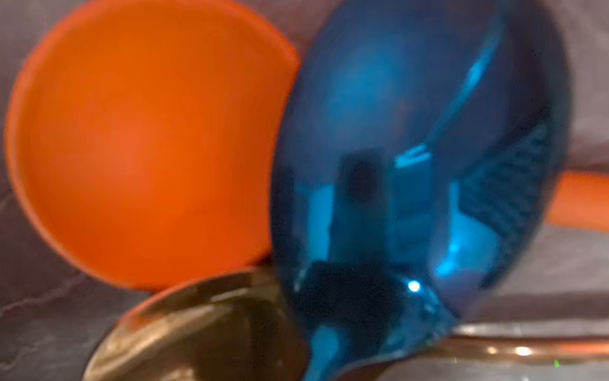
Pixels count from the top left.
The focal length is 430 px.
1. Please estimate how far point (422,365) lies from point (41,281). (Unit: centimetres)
7.6
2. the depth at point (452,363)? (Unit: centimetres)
8.6
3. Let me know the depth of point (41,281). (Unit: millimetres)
76
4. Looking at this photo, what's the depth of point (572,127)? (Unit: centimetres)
7.6
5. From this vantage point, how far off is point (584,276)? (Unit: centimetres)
8.2
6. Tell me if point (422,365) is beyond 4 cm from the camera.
yes
